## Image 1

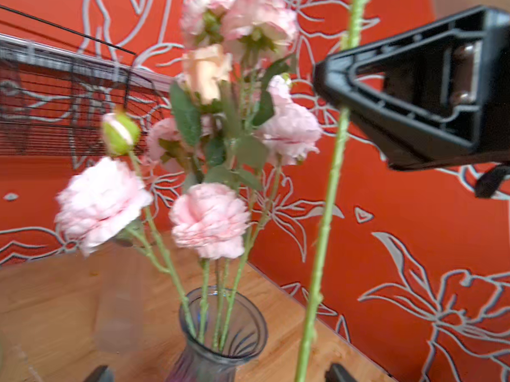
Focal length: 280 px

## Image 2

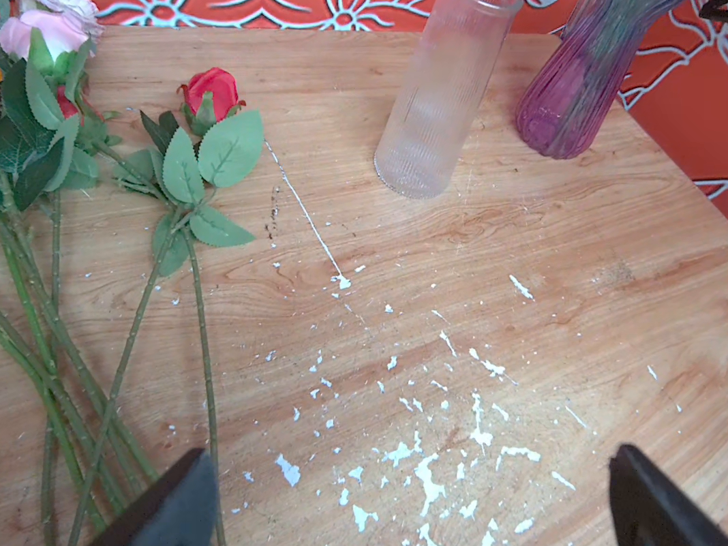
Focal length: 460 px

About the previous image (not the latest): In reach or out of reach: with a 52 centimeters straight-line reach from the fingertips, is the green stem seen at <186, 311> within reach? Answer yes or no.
yes
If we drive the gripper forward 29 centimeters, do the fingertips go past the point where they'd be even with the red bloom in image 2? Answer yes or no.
no
